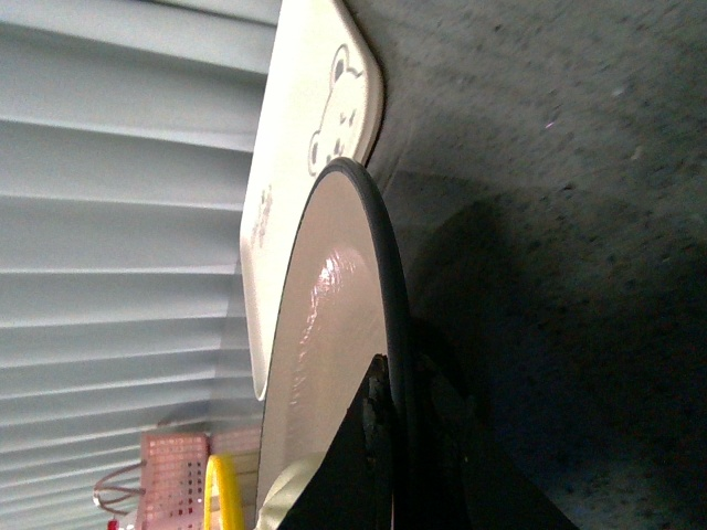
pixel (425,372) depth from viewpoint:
8.9 centimeters.
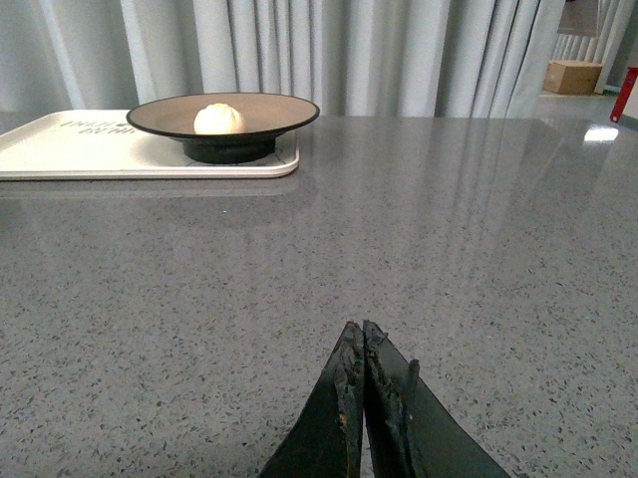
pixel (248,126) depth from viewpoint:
51.9 centimeters.
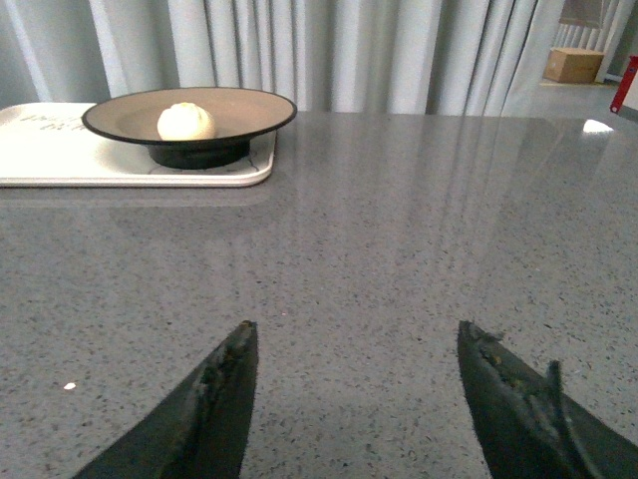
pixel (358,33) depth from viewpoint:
58.6 centimeters.
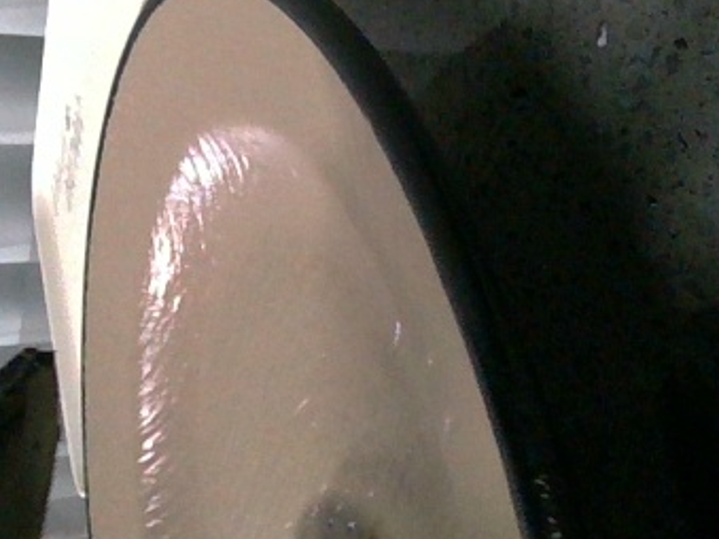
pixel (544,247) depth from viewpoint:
14.7 centimeters.
